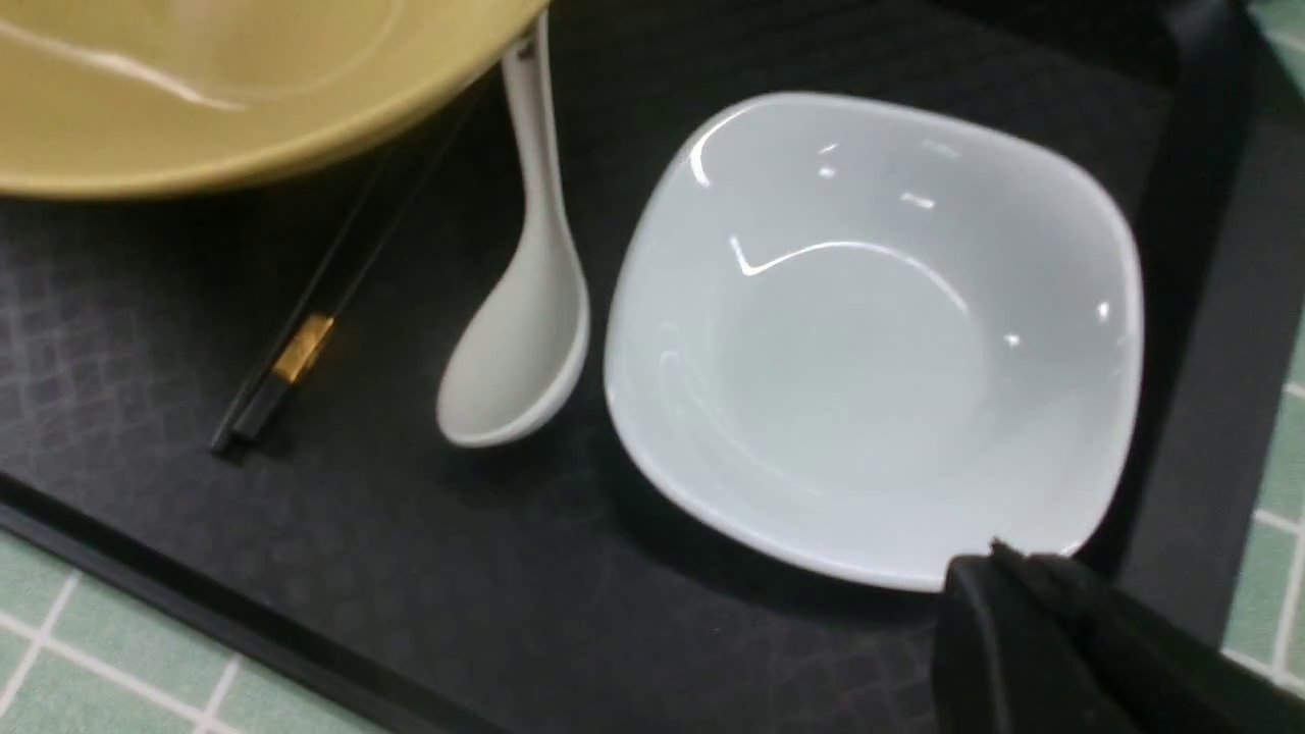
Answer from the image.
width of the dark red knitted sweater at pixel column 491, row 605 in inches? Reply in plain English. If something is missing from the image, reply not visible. not visible
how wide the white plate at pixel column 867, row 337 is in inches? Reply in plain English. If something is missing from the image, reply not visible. I'd estimate 5.1 inches.
